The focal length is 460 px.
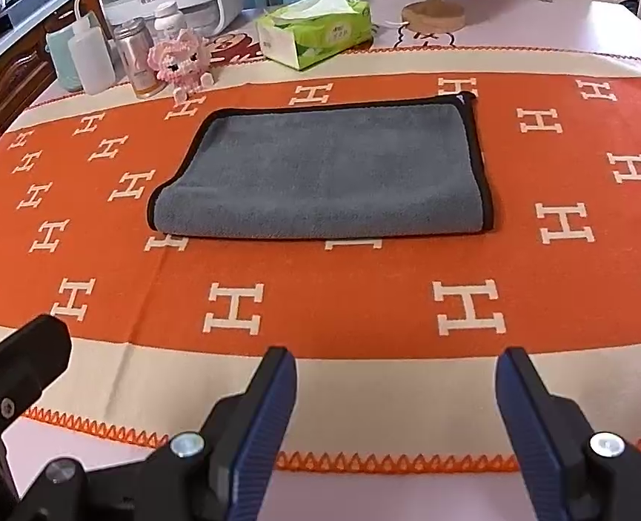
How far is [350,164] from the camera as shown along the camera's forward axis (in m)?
0.405

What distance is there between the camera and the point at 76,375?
1.079 feet

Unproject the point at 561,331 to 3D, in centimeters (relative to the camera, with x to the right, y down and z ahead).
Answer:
(16.3, 5.1, 27.7)

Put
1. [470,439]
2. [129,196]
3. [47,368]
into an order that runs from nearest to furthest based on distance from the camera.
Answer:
[47,368]
[470,439]
[129,196]

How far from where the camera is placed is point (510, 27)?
57.5cm

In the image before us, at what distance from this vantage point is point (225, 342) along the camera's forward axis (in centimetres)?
32.7

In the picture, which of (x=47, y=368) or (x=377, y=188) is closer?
(x=47, y=368)

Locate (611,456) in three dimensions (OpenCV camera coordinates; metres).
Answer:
(0.054, 0.039, 0.068)

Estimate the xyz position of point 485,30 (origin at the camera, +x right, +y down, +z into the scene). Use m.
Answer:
(0.234, -0.341, 0.576)

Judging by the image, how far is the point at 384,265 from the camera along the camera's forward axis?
34.2cm

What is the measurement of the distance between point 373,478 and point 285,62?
1.703 feet

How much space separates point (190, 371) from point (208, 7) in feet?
2.052

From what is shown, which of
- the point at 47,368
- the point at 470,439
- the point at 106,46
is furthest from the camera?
the point at 106,46

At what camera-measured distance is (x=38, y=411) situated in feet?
1.026

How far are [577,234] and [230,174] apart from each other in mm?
318

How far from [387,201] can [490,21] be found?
1.472ft

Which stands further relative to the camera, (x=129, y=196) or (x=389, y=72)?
(x=389, y=72)

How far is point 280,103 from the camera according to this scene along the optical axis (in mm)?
519

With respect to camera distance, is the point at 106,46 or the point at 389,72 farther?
the point at 106,46

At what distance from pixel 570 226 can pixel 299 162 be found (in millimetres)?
251

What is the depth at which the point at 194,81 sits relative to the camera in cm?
57.4

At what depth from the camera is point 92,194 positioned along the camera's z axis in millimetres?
480

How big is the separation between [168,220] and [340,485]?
0.855ft
